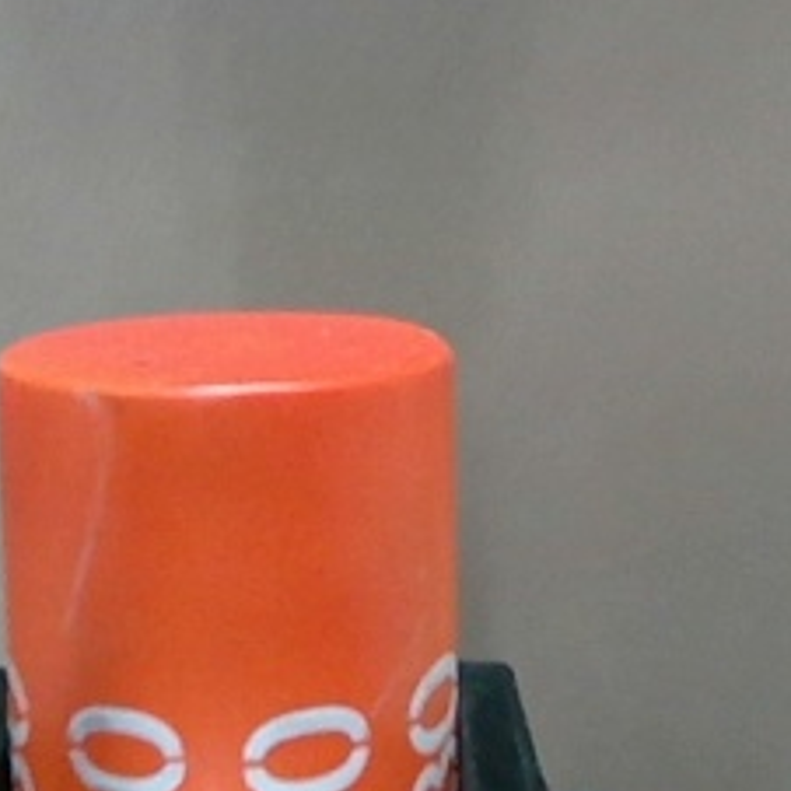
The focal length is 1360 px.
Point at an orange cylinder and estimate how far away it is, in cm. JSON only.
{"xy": [225, 481], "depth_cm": 11.5}
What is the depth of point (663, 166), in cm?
25.6
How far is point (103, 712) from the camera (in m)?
0.12
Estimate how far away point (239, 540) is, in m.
0.12
